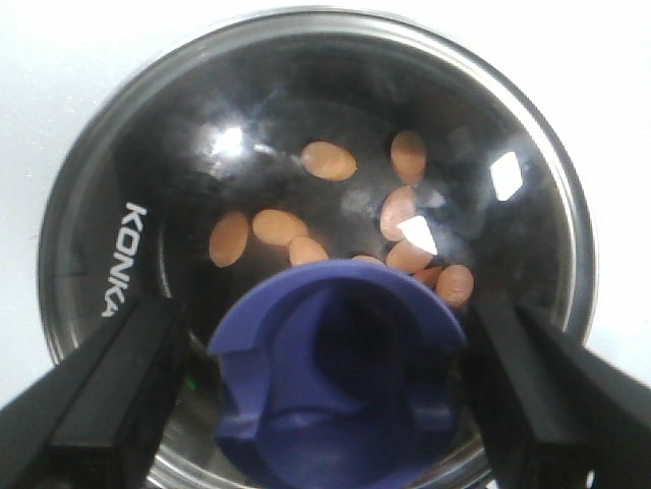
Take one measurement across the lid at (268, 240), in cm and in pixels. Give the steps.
Actual span ≈ 16.5 cm
Edges: (49, 338), (542, 119)
Apparent span = sqrt((542 - 49)^2 + (338 - 119)^2) = 539 px
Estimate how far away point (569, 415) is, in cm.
7.8
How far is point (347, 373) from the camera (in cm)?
10.7
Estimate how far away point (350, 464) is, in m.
0.101
